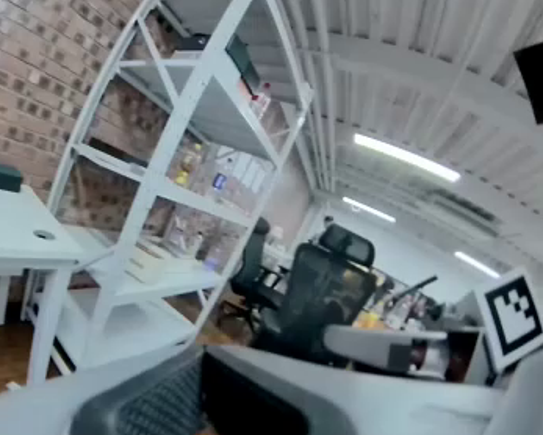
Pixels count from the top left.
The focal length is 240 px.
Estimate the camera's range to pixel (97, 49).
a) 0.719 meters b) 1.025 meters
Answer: a)
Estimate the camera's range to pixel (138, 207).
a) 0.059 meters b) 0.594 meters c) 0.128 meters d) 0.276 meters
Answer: b)
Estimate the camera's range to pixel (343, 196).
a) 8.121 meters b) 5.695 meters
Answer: b)
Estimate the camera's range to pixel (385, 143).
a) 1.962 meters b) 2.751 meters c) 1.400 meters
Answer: b)
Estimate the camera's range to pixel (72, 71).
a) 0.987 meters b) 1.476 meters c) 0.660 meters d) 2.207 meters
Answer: c)
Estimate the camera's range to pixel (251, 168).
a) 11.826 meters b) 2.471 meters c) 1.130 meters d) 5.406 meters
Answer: b)
